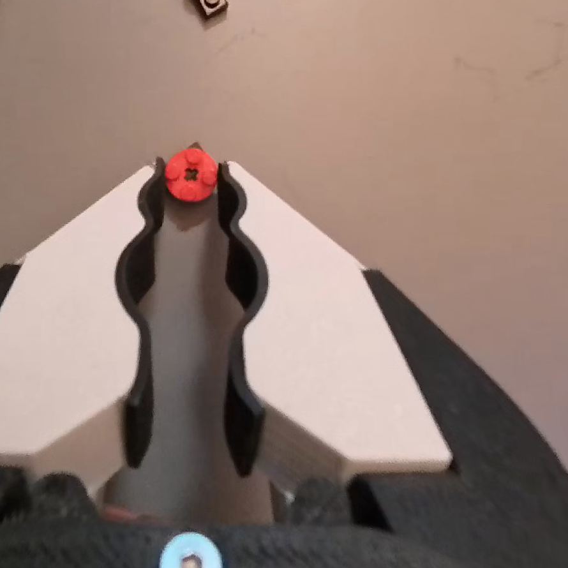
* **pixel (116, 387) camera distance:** 0.07 meters.
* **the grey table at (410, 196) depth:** 0.17 meters.
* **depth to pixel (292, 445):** 0.07 meters.
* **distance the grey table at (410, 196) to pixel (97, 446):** 0.13 meters.
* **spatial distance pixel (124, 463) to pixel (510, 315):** 0.14 meters.
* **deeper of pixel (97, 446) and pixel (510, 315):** Pixel (510, 315).
